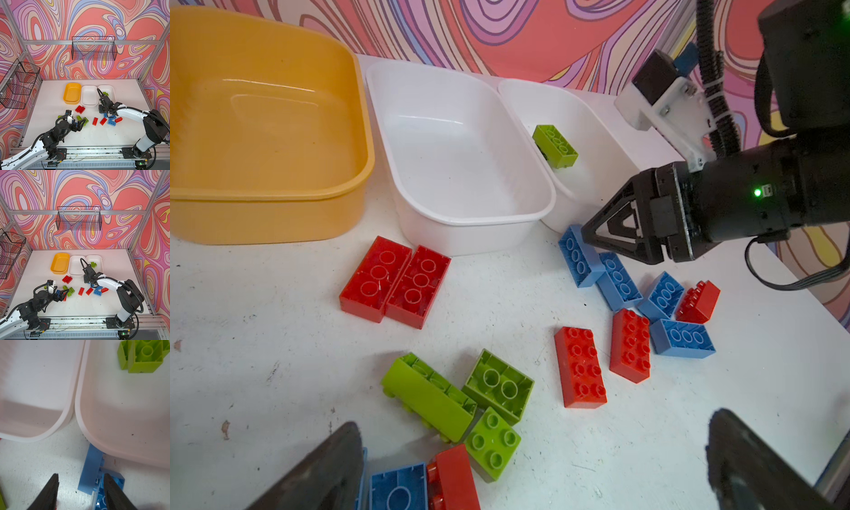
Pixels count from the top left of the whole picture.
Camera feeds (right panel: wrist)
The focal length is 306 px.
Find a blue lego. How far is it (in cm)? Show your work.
Position in the image: (399, 505)
Edge pixels: (368, 503), (428, 503)
Size in pixels = 428 - 368 = 60 px
Real size: about 3.3 cm
Distance = focal length * real size / size in pixels = 306 * 3.3 / 60 = 16.8 cm
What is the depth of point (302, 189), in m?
0.293
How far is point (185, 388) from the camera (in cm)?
18.8
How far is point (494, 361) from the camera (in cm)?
24.5
